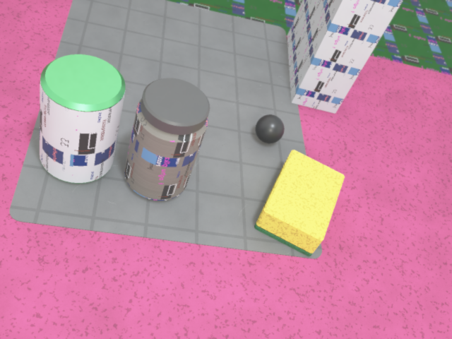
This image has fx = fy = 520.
please estimate depth for the jar at (166, 138)
[centimeters] Leave out the unit.
46.2
How much more remote from the camera is the ball at (270, 128) than the can at (79, 117) (centimeters)? Leave out the unit.
16.1
Find the distance between the sponge at (301, 203) and the camera. [centimeters] Leave out the unit.
54.0
Could you estimate how far point (332, 67) is from the camera (centimeters)? Leave out the unit.
65.1
